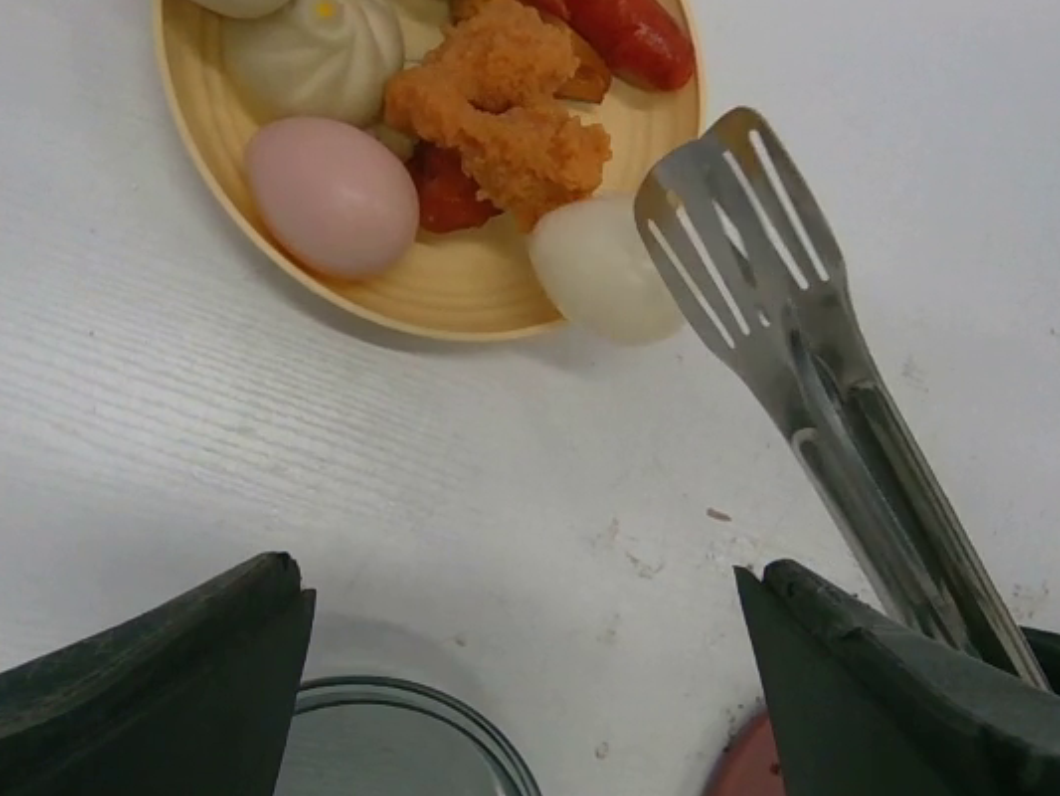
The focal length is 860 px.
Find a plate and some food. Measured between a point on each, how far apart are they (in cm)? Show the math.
Plate: pixel (460, 291), depth ≈ 31.9 cm
Food: pixel (331, 182), depth ≈ 27.0 cm
Offset in the image plane ≈ 4.3 cm
Depth offset = 31.9 − 27.0 = 4.9 cm
Straight-line distance = √(offset in the image plane² + depth offset²) = √(4.3² + 4.9²) = 6.5 cm
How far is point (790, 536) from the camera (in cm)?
38.8
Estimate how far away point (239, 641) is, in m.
0.117
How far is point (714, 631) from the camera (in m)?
0.372
